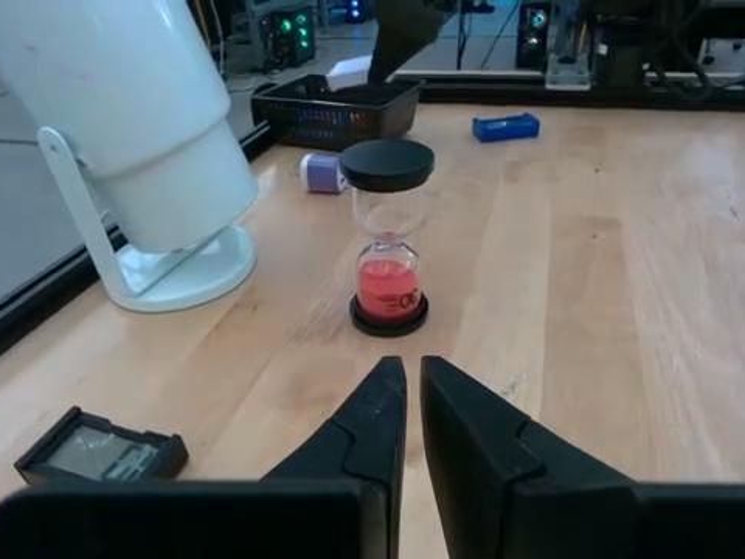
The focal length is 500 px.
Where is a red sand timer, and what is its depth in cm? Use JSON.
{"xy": [385, 165], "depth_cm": 23.5}
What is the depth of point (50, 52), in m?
0.227
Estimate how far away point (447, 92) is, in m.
0.639
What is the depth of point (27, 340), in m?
0.301
